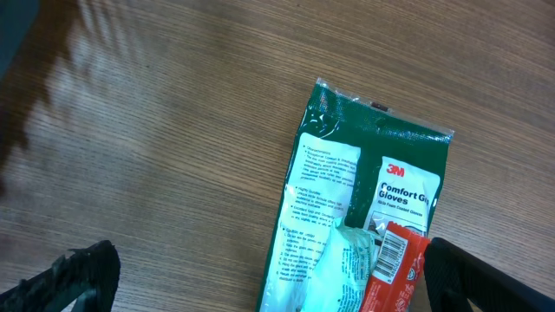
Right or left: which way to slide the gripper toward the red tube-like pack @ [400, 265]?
Right.
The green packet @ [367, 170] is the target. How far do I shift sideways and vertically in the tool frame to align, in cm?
Right 7.4cm, down 4.0cm.
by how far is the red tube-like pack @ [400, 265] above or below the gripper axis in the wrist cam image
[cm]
Down 7.6cm.
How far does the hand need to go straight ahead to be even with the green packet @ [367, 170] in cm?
13.2cm.
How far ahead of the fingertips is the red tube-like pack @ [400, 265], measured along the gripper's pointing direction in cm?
6.6cm.
